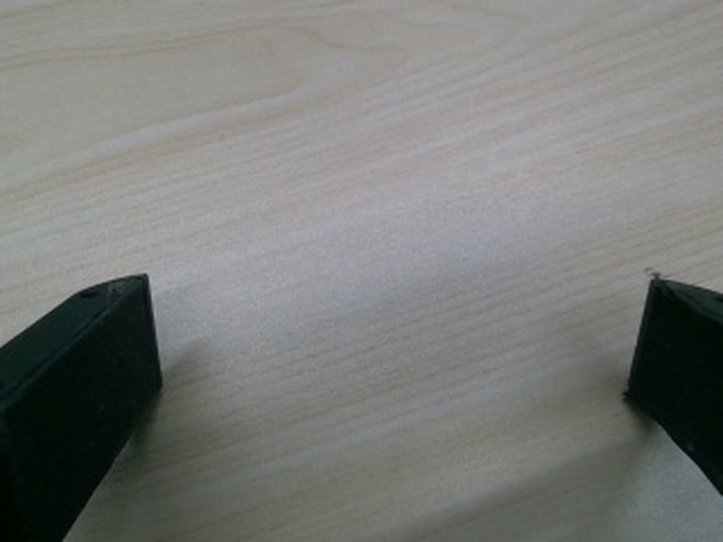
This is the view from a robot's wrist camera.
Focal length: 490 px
Need depth of point <518, 175> from the camera.
A. 12.2 cm
B. 33.2 cm
C. 20.1 cm
D. 55.0 cm
A.
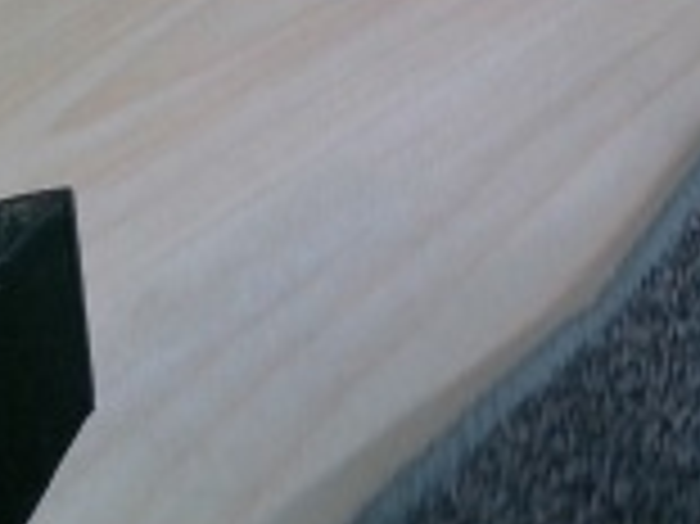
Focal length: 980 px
Need depth of point <480, 444> from the camera.
A. 15.9 cm
B. 30.0 cm
A.
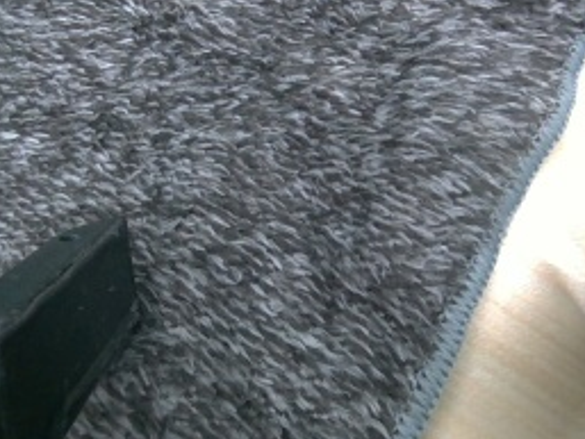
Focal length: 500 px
Need depth of point <556, 212> from the camera.
A. 25.2 cm
B. 16.2 cm
C. 10.3 cm
C.
